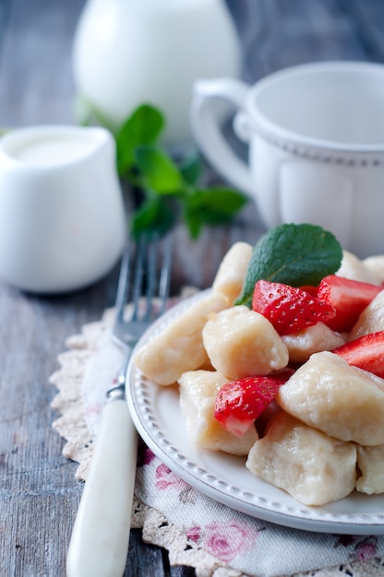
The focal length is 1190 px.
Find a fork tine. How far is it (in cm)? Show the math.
Location: (151, 276)
Edge pixels: (147, 321), (155, 233)
Apparent span = sqrt((155 - 147)^2 + (321 - 233)^2) = 88 px
Real span ≈ 3.9 cm
Depth = focal length * real span / apparent span = 1190 * 3.9 / 88 = 52.7 cm
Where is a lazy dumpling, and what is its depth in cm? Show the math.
Location: (304, 461)
Edge pixels: (256, 441), (354, 483)
Apparent span = sqrt((354 - 256)^2 + (483 - 441)^2) = 107 px
Real span ≈ 3.5 cm
Depth = focal length * real span / apparent span = 1190 * 3.5 / 107 = 38.9 cm
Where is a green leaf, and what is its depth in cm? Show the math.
Location: (292, 257)
Edge pixels: (246, 276), (338, 241)
Apparent span = sqrt((338 - 246)^2 + (276 - 241)^2) = 98 px
Real span ≈ 3.6 cm
Depth = focal length * real span / apparent span = 1190 * 3.6 / 98 = 43.7 cm
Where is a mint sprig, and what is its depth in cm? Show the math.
Location: (163, 175)
Edge pixels: (78, 98), (222, 223)
Apparent span = sqrt((222 - 78)^2 + (223 - 98)^2) = 191 px
Real span ≈ 9.3 cm
Depth = focal length * real span / apparent span = 1190 * 9.3 / 191 = 57.9 cm
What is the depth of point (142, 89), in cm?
61.6
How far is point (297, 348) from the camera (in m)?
0.412
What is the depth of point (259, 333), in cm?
40.5
